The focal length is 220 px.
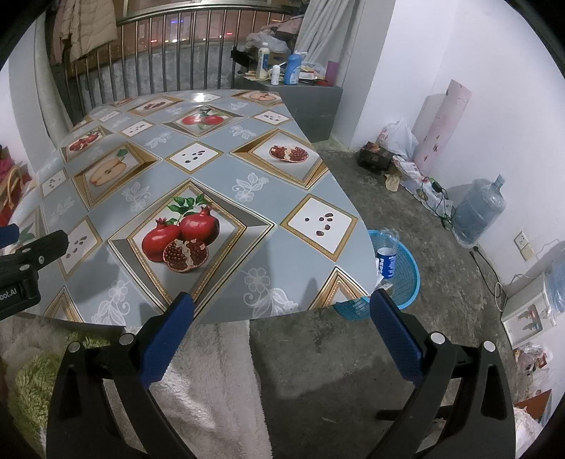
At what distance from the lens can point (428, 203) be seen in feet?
3.64

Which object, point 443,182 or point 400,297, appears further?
point 443,182

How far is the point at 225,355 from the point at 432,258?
3.486ft

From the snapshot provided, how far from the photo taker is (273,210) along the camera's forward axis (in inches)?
9.42

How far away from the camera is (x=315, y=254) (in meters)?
0.21

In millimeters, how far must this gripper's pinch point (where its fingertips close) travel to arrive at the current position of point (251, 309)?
62

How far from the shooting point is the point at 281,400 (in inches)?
19.32

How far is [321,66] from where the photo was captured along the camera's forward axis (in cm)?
113.8

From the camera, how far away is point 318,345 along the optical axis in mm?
609

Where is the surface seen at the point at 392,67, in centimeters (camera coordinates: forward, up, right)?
(90.5, 102.2, 69.2)

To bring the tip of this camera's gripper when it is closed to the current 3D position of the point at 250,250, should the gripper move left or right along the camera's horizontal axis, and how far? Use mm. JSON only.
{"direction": "left", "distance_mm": 29}

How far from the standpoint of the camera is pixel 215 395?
0.18 metres

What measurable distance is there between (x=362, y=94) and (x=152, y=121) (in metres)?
1.25

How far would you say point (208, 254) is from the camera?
194 mm

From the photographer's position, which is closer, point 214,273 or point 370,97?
point 214,273

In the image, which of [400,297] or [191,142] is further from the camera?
[400,297]

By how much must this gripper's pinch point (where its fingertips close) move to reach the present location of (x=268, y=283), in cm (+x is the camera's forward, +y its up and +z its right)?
(6.1, -0.8, -1.1)

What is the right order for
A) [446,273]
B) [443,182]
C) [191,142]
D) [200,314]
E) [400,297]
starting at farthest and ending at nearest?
[443,182] > [446,273] > [400,297] > [191,142] > [200,314]

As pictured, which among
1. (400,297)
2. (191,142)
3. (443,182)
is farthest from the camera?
(443,182)

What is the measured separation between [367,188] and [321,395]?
1036 mm

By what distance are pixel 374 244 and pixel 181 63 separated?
245.6cm

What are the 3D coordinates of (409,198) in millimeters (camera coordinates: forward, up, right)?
(1160, 219, 800)

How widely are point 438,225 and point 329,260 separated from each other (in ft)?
4.09

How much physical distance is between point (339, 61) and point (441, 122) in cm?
81.1

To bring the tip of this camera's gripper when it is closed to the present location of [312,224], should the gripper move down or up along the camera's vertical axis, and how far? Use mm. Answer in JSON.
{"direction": "up", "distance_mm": 46}

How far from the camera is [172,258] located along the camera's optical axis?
0.608 feet

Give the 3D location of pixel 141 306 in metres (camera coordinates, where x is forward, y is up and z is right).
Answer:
(0.154, -0.064, -0.122)
